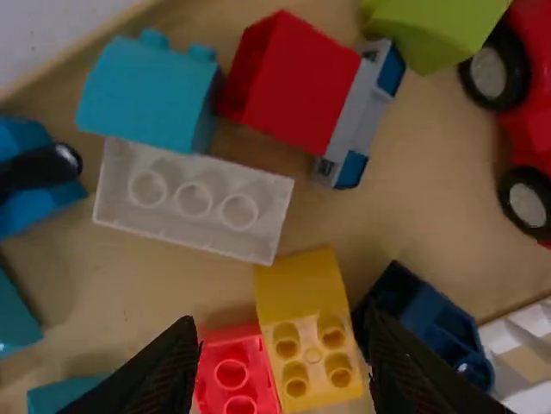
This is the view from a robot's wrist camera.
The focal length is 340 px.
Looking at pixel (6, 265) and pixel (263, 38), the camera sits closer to pixel (263, 38).
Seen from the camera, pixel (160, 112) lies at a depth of 9.5 centimetres.
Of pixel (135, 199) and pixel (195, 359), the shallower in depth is pixel (195, 359).
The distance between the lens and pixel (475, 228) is 13.4 centimetres.
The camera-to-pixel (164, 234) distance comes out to 11.8 centimetres.
